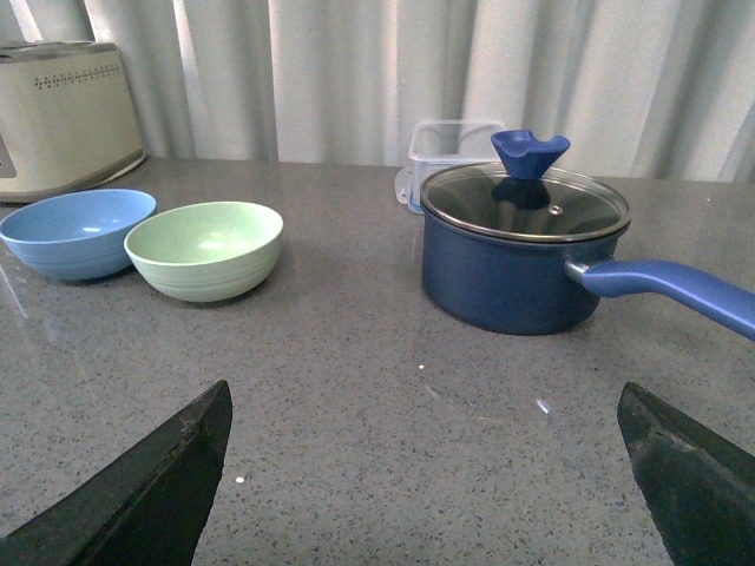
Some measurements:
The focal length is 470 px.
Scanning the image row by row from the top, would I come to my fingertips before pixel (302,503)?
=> Yes.
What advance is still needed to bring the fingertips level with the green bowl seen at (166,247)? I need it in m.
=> 0.329m ahead.
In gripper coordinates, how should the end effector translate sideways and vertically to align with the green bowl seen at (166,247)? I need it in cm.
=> Move 21.0cm left and 11.9cm down.
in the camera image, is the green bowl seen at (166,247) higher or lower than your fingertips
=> The green bowl seen at (166,247) is higher in the camera image.
